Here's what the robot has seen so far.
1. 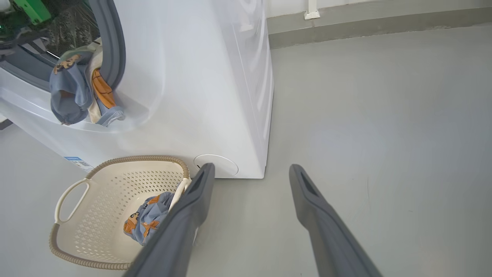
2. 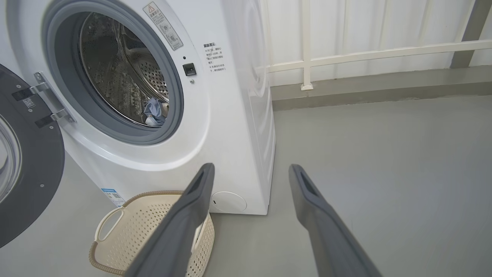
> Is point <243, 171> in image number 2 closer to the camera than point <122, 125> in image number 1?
No
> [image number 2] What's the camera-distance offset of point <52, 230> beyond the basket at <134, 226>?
0.127 meters
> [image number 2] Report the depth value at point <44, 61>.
0.380 meters
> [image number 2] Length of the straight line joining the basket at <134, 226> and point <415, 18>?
1.382 meters
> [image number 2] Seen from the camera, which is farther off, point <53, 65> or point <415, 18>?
Point <415, 18>
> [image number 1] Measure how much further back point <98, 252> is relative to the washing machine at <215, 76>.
0.151 meters
